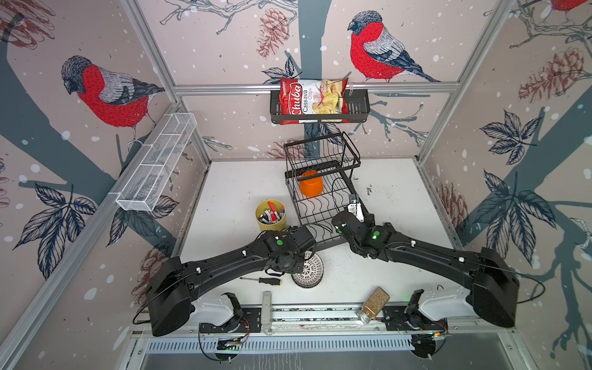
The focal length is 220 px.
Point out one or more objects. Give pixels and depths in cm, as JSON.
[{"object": "yellow black handled screwdriver", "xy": [273, 281], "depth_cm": 81.6}]
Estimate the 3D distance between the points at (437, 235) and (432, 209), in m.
0.127
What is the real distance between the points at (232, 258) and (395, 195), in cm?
85.1
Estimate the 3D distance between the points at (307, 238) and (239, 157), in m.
0.810
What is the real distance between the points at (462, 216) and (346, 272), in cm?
56.7
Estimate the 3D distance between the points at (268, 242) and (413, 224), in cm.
70.7
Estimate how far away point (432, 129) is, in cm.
112.4
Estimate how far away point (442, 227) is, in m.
0.974
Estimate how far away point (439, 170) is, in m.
1.119
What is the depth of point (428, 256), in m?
0.491
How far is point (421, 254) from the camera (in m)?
0.506
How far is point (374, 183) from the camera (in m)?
1.121
